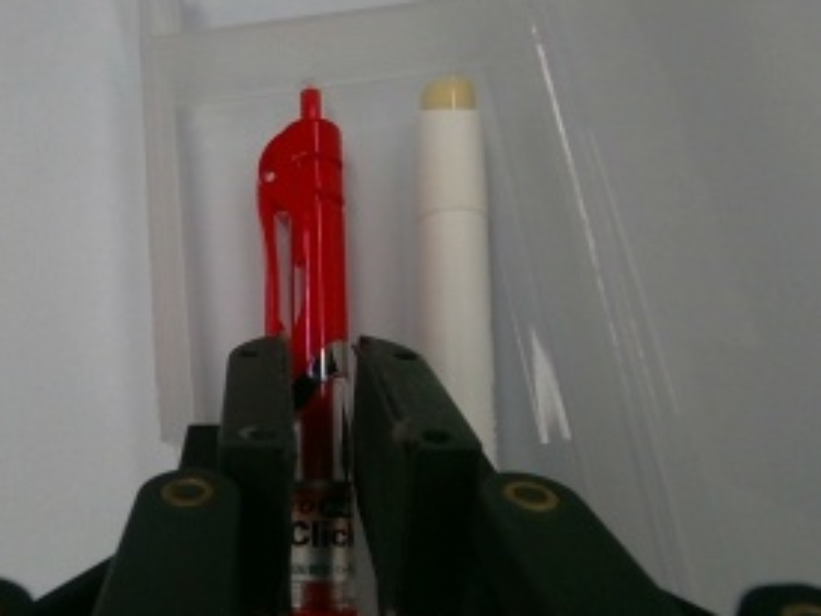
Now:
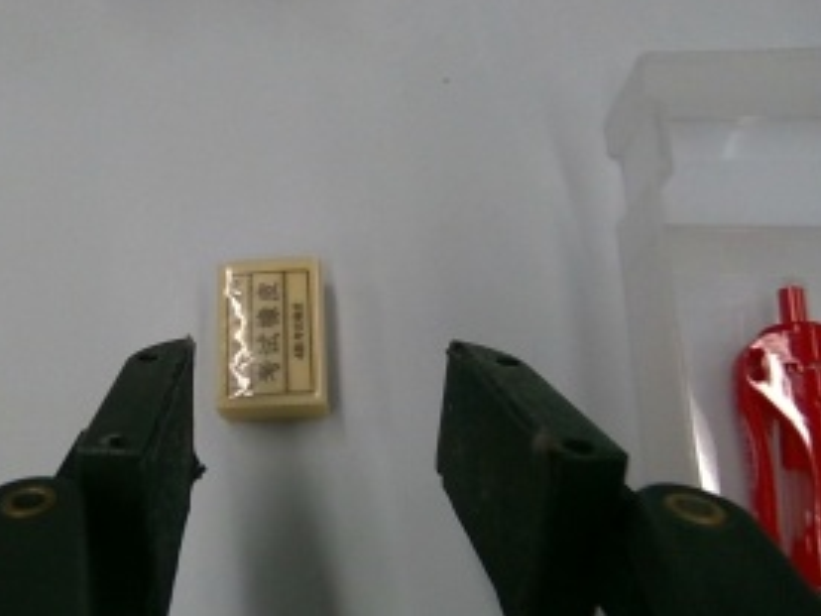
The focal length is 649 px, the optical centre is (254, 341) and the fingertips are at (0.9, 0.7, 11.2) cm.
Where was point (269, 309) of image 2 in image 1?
out of view
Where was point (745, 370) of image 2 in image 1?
[261, 177]
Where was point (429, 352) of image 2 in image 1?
out of view
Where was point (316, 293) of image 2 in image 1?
out of view
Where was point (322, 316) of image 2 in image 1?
out of view
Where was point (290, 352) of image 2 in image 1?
out of view
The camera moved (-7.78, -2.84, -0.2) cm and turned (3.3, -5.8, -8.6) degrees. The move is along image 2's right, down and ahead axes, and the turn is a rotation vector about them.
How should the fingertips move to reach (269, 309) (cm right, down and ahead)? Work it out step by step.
In image 1: out of view, so can't triangulate
Estimated depth ≈ 13.6 cm
Right of the camera = (x − centre x) × depth ÷ focal length = (269 − 254) × 13.6 ÷ 649 = 0.3 cm
Down from the camera = (y − centre y) × depth ÷ focal length = (309 − 341) × 13.6 ÷ 649 = -0.7 cm
Offset = (right, down, depth) − fingertips = (0.3, -0.7, 13.6) − (0.9, 0.7, 11.2) = (-0.6, -1.4, 2.4) cm
Would closing now pinch that exact spot? no
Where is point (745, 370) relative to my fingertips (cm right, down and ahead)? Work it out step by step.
In image 1: (261, 177)
Lens distortion: small
Corrected for the turn = (261, 177) rotated by (-3.3, 5.8, 8.6) degrees = (348, 223)
Parallax in x = 348 − 745 = -397 px
Pixels from centre = 348 − 254 = 94 px
Depth = (focal length × move right − pixels from centre × move ahead) ÷ parallax = (649 × (-7.78) − 94 × (-0.2)) ÷ (-397) = (-5049.22 − (-18.8)) ÷ (-397) = -5030.42 ÷ (-397) = 12.7 cm
Right of the camera = (x − centre x) × depth ÷ focal length = (745 − 254) × 12.7 ÷ 649 = 9.6 cm
Down from the camera = (y − centre y) × depth ÷ focal length = (370 − 341) × 12.7 ÷ 649 = 0.6 cm
Offset = (right, down, depth) − fingertips = (9.6, 0.6, 12.7) − (0.9, 0.7, 11.2) = (8.7, -0.1, 1.5) cm
Would closing now pinch that exact spot? no
